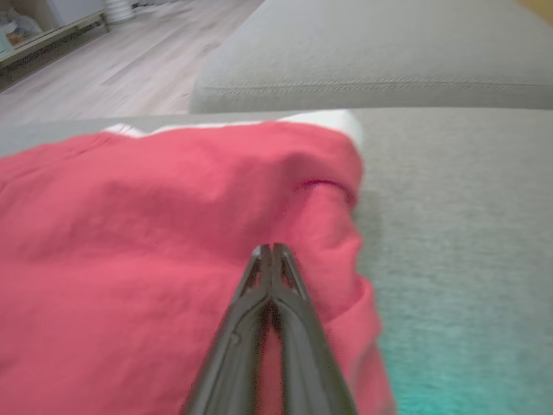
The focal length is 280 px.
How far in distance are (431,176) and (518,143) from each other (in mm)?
72

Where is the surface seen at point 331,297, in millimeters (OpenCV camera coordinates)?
(17, 28, 88)

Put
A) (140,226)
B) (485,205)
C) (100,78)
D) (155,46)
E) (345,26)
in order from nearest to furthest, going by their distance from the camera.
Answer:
(140,226), (485,205), (345,26), (100,78), (155,46)

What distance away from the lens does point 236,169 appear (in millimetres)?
110

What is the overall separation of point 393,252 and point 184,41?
7.216 ft

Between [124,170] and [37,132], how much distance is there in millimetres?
233

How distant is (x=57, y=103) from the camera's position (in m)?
1.377

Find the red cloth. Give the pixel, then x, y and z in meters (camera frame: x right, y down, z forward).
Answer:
[129,260], at (-0.055, 0.020, 0.103)

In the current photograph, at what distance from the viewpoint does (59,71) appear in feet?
5.871

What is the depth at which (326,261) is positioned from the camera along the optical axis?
0.307ft

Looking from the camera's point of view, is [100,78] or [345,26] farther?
[100,78]

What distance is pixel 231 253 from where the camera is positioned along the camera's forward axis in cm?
10.8

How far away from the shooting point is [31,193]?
115 millimetres

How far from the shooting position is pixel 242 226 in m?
0.107

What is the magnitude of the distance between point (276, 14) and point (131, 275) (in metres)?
0.562

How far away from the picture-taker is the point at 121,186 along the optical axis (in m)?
0.108

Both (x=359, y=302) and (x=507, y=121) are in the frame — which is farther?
(x=507, y=121)

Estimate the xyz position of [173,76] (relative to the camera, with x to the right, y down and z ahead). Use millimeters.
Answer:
(-514, -649, 1434)
